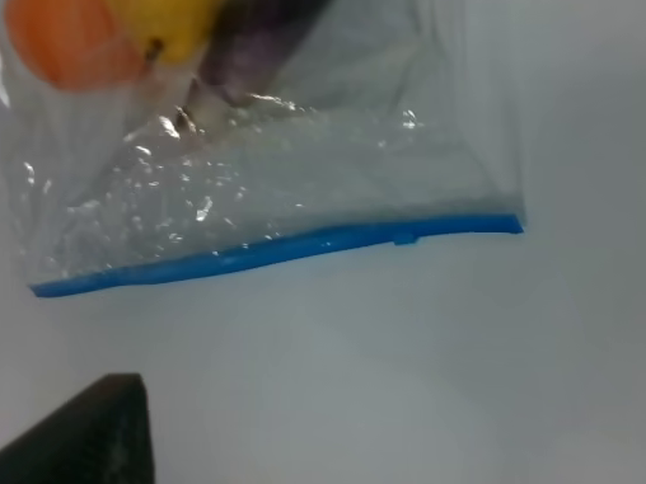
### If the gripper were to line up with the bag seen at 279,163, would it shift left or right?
Left.

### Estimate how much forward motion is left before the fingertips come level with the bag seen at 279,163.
25.3 centimeters.

